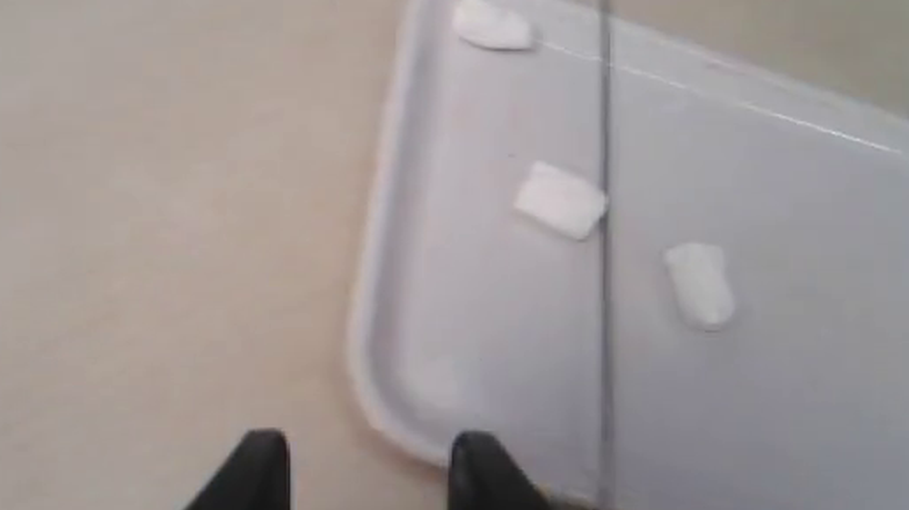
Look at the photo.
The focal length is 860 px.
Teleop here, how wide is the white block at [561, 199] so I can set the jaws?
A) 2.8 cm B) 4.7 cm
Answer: A) 2.8 cm
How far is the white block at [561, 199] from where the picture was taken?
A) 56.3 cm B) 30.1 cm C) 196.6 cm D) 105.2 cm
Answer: B) 30.1 cm
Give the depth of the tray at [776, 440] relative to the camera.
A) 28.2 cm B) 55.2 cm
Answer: A) 28.2 cm
